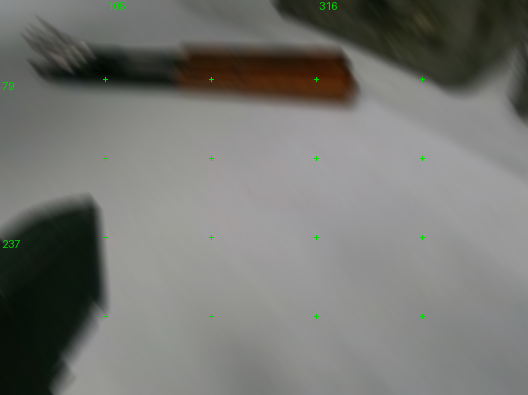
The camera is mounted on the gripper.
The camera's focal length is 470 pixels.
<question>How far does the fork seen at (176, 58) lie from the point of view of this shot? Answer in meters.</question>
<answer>~0.274 m</answer>
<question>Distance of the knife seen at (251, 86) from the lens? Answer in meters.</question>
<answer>~0.241 m</answer>
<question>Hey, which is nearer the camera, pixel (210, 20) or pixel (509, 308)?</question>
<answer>pixel (509, 308)</answer>
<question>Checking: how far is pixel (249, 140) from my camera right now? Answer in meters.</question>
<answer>~0.224 m</answer>
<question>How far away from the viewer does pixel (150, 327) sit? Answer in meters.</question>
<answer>~0.165 m</answer>
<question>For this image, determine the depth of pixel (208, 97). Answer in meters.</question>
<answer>~0.252 m</answer>
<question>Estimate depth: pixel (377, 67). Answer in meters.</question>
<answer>~0.248 m</answer>
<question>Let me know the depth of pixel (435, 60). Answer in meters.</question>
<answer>~0.223 m</answer>
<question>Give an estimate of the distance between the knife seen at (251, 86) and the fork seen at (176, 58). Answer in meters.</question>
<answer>~0.061 m</answer>
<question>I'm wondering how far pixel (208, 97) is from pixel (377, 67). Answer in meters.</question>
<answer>~0.093 m</answer>
